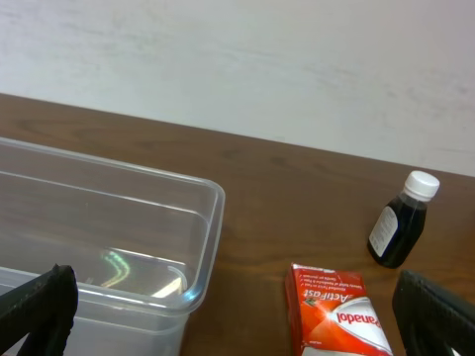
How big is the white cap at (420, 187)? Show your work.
Physical size ≈ 2.9 cm
Endpoints: (415, 198), (427, 173)
Apparent size = √((427 − 415)² + (198 − 173)²) = 28 px
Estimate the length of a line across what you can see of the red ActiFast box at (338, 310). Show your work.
Physical size ≈ 6.9 cm
Endpoints: (289, 310), (373, 310)
Apparent size = 373 − 289 = 84 px
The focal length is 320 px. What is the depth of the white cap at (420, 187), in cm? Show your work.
Distance from the camera = focal length × physical size ÷ apparent size = 320 × 2.9 ÷ 28 = 33.1 cm
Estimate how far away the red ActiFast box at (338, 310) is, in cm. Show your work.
Distance from the camera = focal length × physical size ÷ apparent size = 320 × 6.9 ÷ 84 = 26.3 cm
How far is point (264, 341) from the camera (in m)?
0.26
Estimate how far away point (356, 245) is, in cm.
39.2
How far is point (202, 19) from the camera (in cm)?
51.6
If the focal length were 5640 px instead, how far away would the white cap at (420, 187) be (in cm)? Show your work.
Distance from the camera = focal length × physical size ÷ apparent size = 5640 × 2.9 ÷ 28 = 584.1 cm
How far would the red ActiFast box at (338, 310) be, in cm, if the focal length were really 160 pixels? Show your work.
Distance from the camera = focal length × physical size ÷ apparent size = 160 × 6.9 ÷ 84 = 13.1 cm
